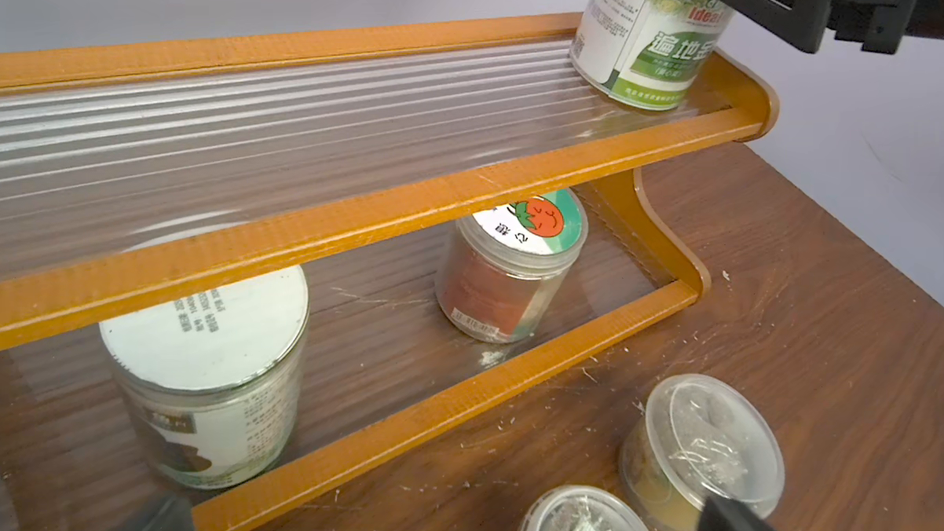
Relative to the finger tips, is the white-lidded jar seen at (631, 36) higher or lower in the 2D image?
higher

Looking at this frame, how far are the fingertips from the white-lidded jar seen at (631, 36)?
287 millimetres

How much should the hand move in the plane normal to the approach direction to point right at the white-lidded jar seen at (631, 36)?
117 millimetres right, 23 millimetres up

